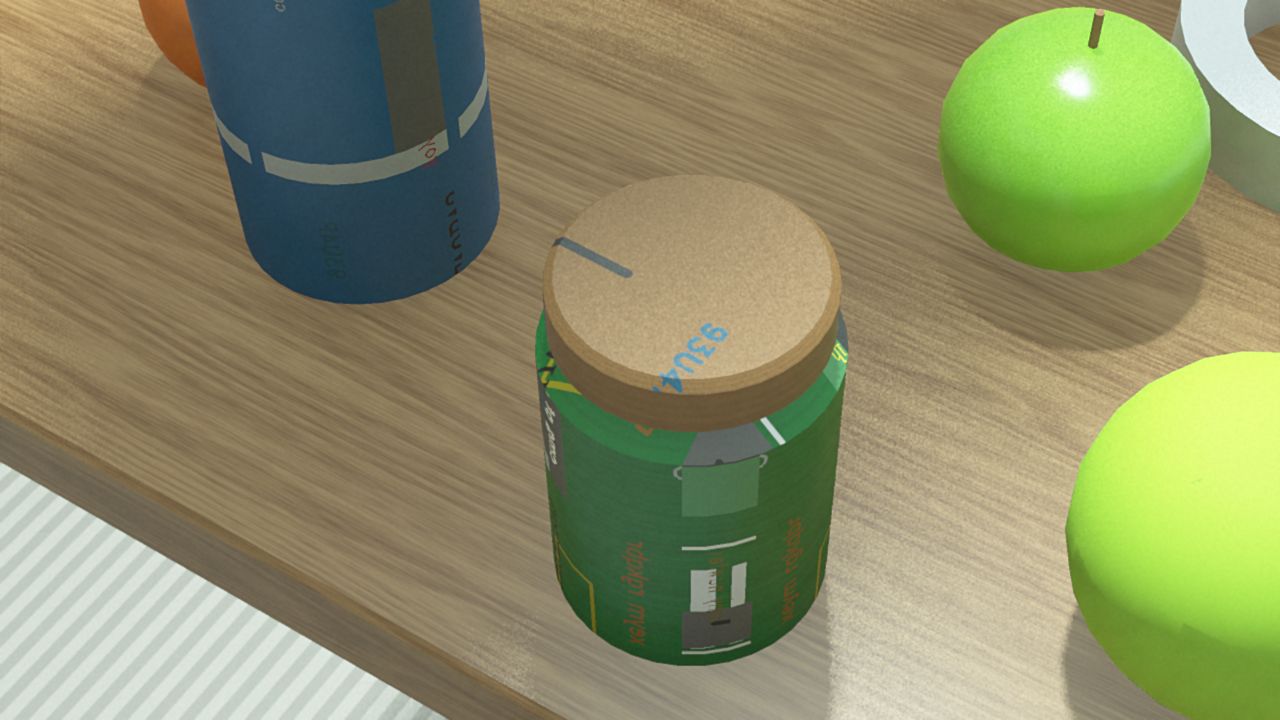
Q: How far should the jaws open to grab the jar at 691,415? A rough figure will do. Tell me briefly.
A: The jar at 691,415: about 6 centimetres.
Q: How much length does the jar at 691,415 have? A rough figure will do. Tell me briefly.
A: I make the jar at 691,415 about 11 centimetres.
